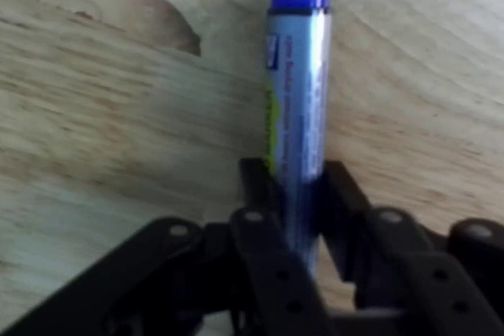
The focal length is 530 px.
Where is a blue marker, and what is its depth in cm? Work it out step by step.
Pixel: (300, 90)
Endpoints: (268, 129), (323, 131)
Apparent size = √((323 − 268)² + (131 − 129)²) = 55 px
Actual size ≈ 1.6 cm
Distance from the camera = focal length × actual size ÷ apparent size = 530 × 1.6 ÷ 55 = 15.4 cm
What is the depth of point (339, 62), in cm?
16.7
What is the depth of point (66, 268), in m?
0.18
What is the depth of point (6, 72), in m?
0.17
